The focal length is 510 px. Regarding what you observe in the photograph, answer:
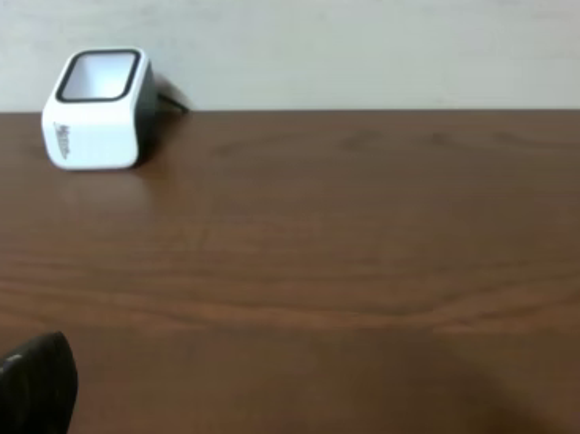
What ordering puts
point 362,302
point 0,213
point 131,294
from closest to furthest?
point 362,302 → point 131,294 → point 0,213

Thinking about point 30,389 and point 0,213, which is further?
point 0,213

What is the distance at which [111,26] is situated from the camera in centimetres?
56.8

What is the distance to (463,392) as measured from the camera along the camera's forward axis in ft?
0.883

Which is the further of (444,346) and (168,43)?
(168,43)

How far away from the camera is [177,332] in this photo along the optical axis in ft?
1.063

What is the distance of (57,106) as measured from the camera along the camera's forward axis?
18.98 inches

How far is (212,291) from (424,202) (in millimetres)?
188

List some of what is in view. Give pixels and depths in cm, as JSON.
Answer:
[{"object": "scanner", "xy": [100, 108], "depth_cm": 47.6}, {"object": "pale wall", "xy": [459, 2], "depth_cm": 51.4}]

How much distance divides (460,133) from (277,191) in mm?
214

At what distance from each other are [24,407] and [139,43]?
55.6 centimetres

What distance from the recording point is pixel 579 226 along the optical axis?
379 millimetres

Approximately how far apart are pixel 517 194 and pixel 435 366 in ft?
0.667

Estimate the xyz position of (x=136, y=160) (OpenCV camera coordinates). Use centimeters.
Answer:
(-14.5, -5.5, 49.8)

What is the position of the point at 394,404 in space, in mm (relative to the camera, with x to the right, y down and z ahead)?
(55, 97, 267)

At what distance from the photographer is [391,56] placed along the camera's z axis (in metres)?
0.553

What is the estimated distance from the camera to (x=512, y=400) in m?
0.263

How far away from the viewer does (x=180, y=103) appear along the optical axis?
611mm
